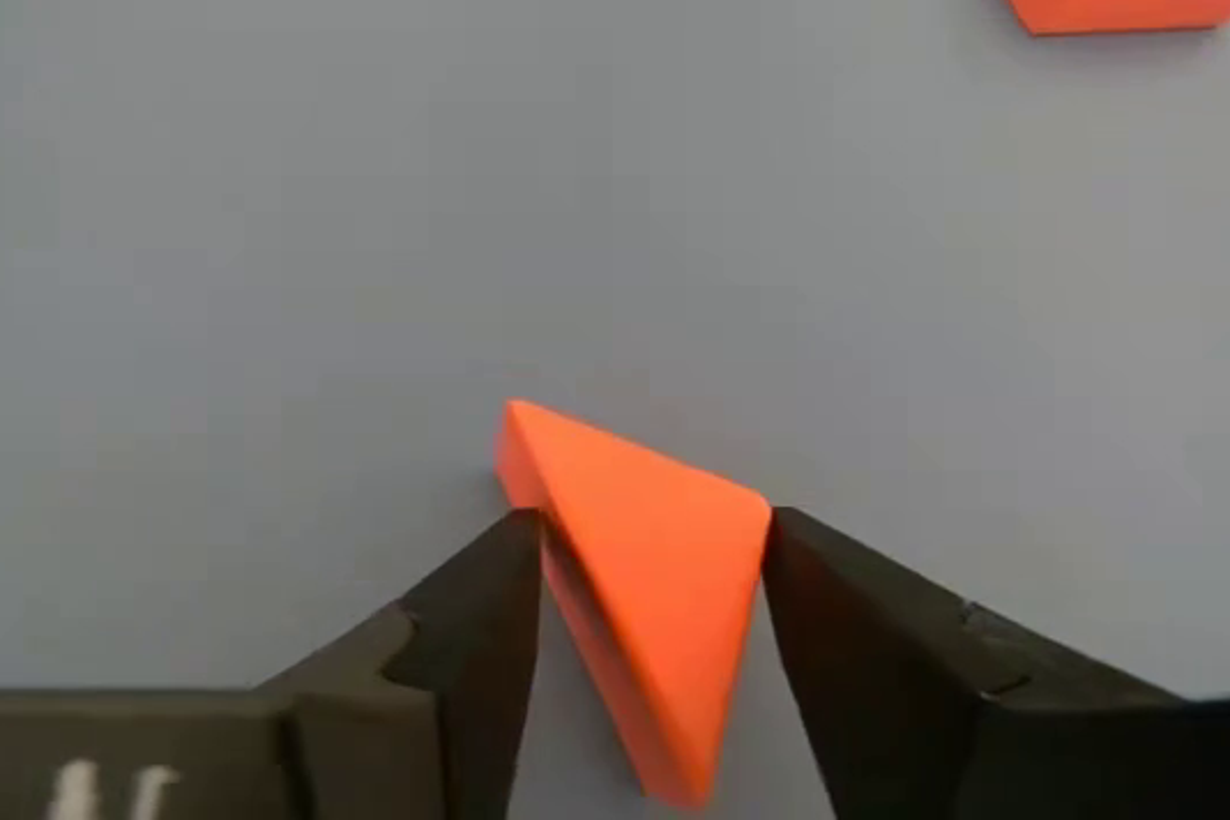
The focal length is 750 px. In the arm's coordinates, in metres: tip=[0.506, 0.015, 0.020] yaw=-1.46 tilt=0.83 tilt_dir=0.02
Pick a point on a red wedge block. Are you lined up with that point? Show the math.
Red wedge block: at (643, 579)
Spot straight below the gripper: (650, 534)
Gap right in the picture ≈ -0.003 m
Gap up in the picture ≈ -0.010 m
Picture right, in the arm's axes = (cos(yaw), sin(yaw)) = (cos(-1.46), sin(-1.46)) = (0.111, -0.994)
Picture up, in the arm's axes = (-sin(yaw), cos(yaw)) = (0.994, 0.111)
Move = gap right × picture right + gap up × picture up = -0.003 × (0.111, -0.994) + (-0.010) × (0.994, 0.111) = (-0.010, 0.002) m
Target = tip + move = (0.506, 0.015) + (-0.010, 0.002) = (0.496, 0.017) m
Distance to move = √((-0.010)² + 0.002²) = 0.010 m
Lined up (within 0.02 m)? 0.010 < 0.02, so yes
